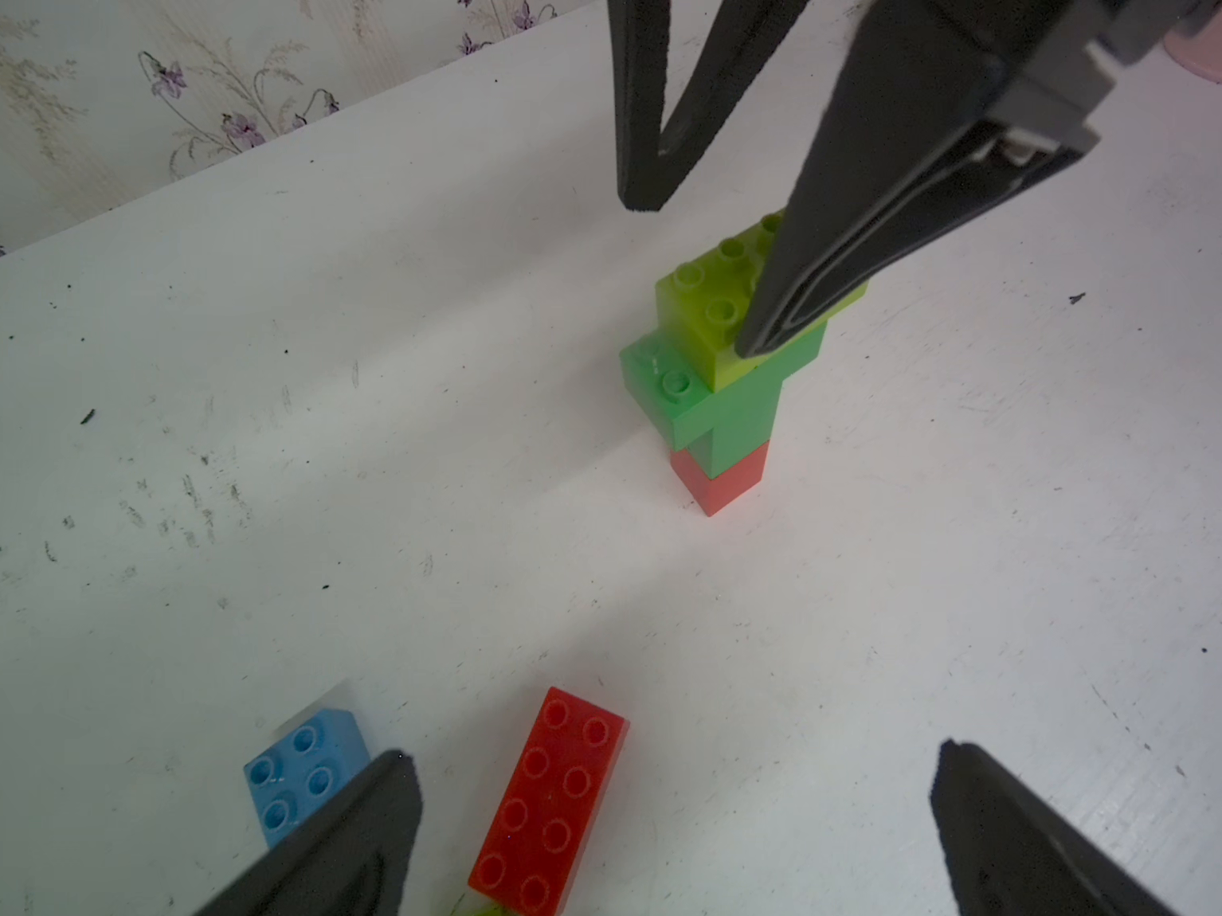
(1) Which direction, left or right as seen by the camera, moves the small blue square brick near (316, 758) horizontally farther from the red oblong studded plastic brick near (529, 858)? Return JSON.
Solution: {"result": "left"}
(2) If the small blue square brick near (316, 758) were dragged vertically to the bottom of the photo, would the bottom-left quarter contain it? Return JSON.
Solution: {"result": "yes"}
